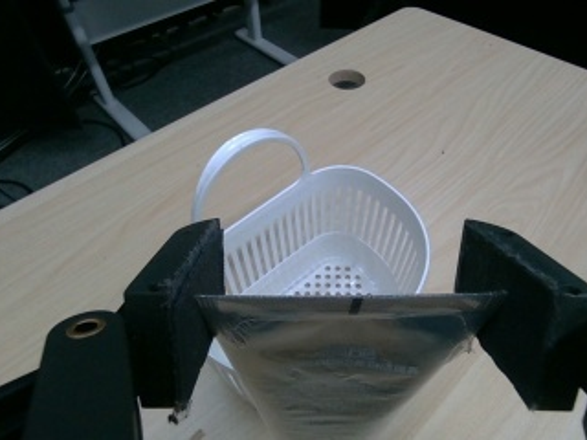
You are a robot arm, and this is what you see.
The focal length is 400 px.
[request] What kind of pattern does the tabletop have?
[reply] Light wood grain
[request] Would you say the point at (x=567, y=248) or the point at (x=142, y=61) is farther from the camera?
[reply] point at (x=142, y=61)
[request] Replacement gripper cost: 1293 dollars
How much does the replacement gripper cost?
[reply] 1293 dollars
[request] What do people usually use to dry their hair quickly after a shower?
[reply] A hair dryer
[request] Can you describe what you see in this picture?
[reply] Two dark gripper fingers hold a shiny, greyish packet in front of a white plastic basket with a handle on a light wooden table.
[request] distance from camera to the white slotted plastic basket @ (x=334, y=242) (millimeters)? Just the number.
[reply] 338
